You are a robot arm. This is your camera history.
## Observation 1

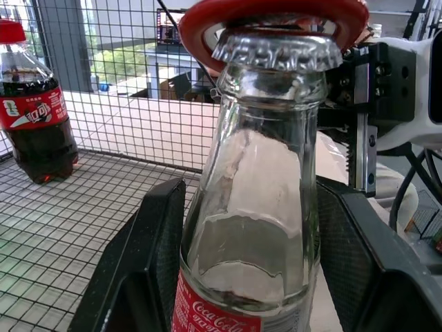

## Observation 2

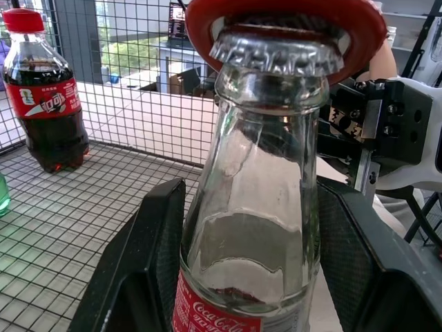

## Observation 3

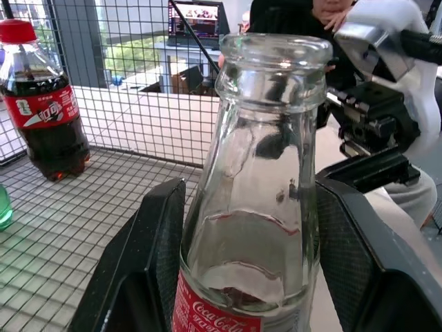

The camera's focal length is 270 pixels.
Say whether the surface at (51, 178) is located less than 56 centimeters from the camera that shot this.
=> Yes
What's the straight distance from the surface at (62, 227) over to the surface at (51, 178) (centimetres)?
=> 8.4
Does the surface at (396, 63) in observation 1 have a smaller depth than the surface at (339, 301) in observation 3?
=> No
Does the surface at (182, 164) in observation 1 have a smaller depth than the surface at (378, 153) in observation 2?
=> No
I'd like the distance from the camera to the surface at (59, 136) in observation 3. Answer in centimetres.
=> 27.8
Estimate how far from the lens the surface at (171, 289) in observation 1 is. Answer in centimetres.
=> 7.6
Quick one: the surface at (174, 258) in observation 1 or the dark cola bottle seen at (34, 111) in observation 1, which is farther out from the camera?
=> dark cola bottle seen at (34, 111) in observation 1
